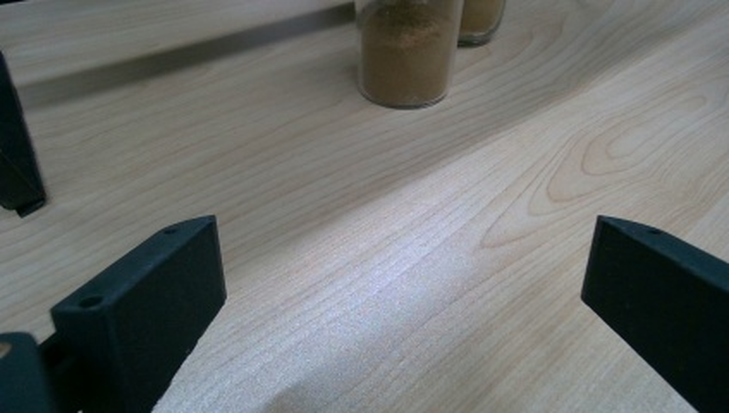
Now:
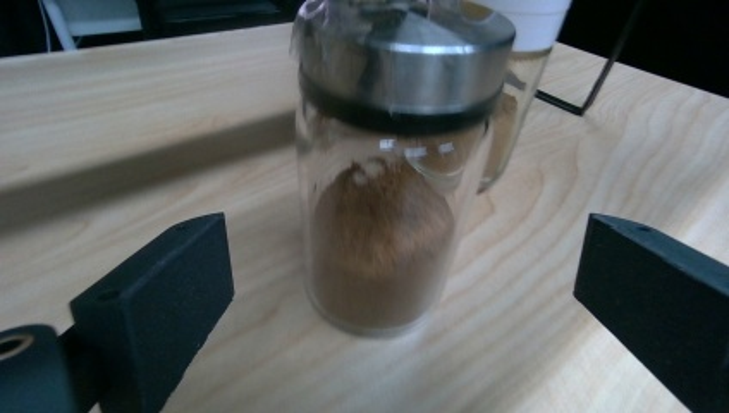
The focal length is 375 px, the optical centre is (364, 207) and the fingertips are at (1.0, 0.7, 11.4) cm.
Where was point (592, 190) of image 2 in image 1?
[571, 41]
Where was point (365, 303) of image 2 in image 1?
[398, 72]
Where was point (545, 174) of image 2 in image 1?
[535, 34]
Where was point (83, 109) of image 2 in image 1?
[181, 12]
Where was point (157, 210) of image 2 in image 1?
[251, 61]
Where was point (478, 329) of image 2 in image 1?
[475, 106]
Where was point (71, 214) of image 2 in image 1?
[196, 64]
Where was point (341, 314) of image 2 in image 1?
[382, 90]
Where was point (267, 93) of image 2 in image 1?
out of view
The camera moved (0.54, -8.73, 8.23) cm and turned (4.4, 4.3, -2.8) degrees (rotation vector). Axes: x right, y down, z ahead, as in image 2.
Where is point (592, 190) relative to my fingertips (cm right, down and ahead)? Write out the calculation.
In image 1: (571, 41)
Lens distortion: small
Corrected for the turn = (571, 41) rotated by (-4.4, -4.3, 2.8) degrees = (537, 89)
Shift in y = 89 − 190 = -101 px
Pixels from centre = 89 − 207 = -118 px
Depth = (focal length × move down − pixels from centre × move ahead) / shift = (375 × (-8.73) − (-118) × 8.23) / (-101) = (-3273.75 − (-971.14)) / (-101) = -2302.61 / (-101) = 22.8 cm
Right of the camera = (x − centre x) × depth / focal length = (592 − 364) × 22.8 / 375 = 13.9 cm
Down from the camera = (y − centre y) × depth / focal length = (190 − 207) × 22.8 / 375 = -1.0 cm
From the fingertips = (right, down, depth) − fingertips = (13.9, -1.0, 22.8) − (1.0, 0.7, 11.4) = (12.9, -1.7, 11.4) cm
Between the fingers? no
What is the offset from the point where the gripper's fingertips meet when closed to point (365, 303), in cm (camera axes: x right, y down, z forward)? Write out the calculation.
In image 1: (398, 72)
Lens distortion: small
Corrected for the turn = (398, 72) rotated by (-4.4, -4.3, 2.8) degrees = (375, 105)
Shift in y = 105 − 303 = -198 px
Pixels from centre = 105 − 207 = -102 px
Depth = (focal length × move down − pixels from centre × move ahead) / shift = (375 × (-8.73) − (-102) × 8.23) / (-198) = (-3273.75 − (-839.46)) / (-198) = -2434.29 / (-198) = 12.3 cm
Right of the camera = (x − centre x) × depth / focal length = (365 − 364) × 12.3 / 375 = 0.0 cm
Down from the camera = (y − centre y) × depth / focal length = (303 − 207) × 12.3 / 375 = 3.1 cm
From the fingertips = (right, down, depth) − fingertips = (0.0, 3.1, 12.3) − (1.0, 0.7, 11.4) = (-1.0, 2.4, 0.9) cm
Between the fingers? no
